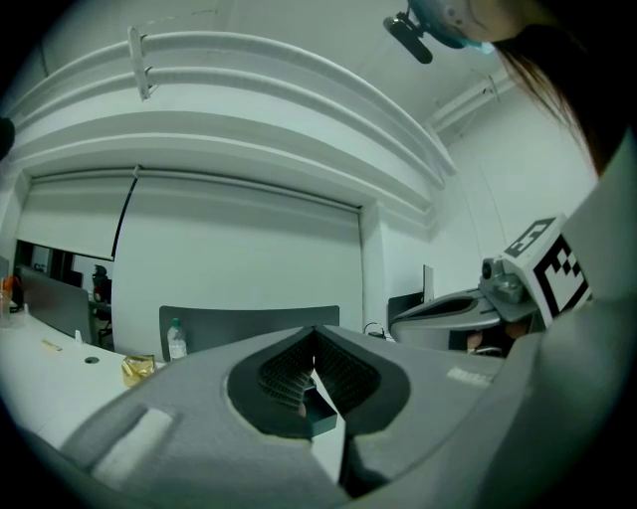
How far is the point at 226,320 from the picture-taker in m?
0.513

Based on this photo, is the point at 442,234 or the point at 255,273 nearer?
the point at 255,273

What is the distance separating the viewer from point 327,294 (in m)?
1.061

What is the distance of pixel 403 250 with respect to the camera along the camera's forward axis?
1.320 m

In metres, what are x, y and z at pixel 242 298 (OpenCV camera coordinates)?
(-0.439, 0.267, 0.804)

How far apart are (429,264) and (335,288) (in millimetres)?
1307

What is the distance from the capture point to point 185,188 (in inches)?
28.95

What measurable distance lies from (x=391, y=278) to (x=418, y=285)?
0.570 m

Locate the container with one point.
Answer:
(321, 410)

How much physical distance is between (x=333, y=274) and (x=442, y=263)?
1456mm

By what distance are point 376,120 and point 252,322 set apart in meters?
2.073

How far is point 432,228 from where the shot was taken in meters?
1.656

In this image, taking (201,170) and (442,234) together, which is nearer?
(201,170)

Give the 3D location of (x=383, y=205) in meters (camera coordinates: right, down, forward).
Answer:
(0.587, -0.428, 1.240)

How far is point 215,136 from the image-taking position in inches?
27.05

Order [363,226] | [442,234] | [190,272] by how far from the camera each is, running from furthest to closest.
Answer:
[442,234], [363,226], [190,272]

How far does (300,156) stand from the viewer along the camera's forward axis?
0.940 m

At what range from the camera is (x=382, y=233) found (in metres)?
1.146
